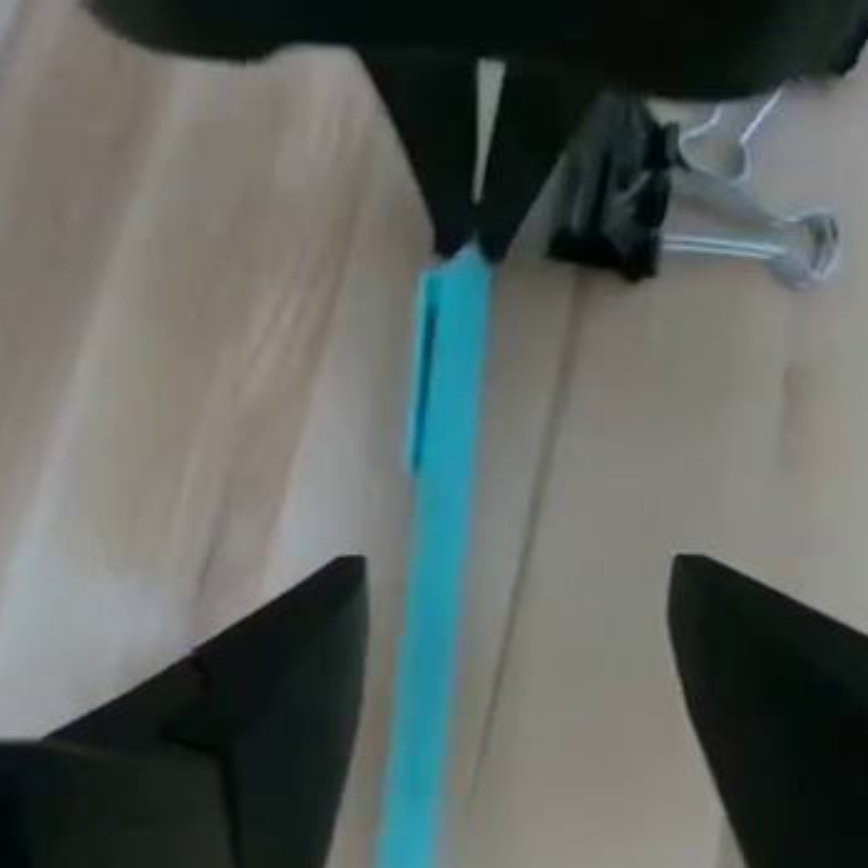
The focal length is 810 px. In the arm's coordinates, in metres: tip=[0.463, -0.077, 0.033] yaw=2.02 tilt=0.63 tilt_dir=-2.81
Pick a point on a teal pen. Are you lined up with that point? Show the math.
Teal pen: pixel (438, 548)
Where the gripper would land if lowered straight down: (492, 616)
Error right in the image ≈ -0.010 m
Error up in the image ≈ 0.011 m
Image right, in the arm's axes = (cos(yaw), sin(yaw)) = (cos(2.02), sin(2.02)) = (-0.434, 0.901)
Image up, in the arm's axes = (-sin(yaw), cos(yaw)) = (-0.901, -0.434)
Move = error right * image right + error up * image up = -0.010 * (-0.434, 0.901) + 0.011 * (-0.901, -0.434) = (-0.006, -0.014) m
Goal = tip + move = (0.463, -0.077) + (-0.006, -0.014) = (0.457, -0.091) m
Distance to move = sqrt((-0.006)^2 + (-0.014)^2) = 0.015 m
Lined up (within 0.02 m)? 0.015 < 0.02, so yes
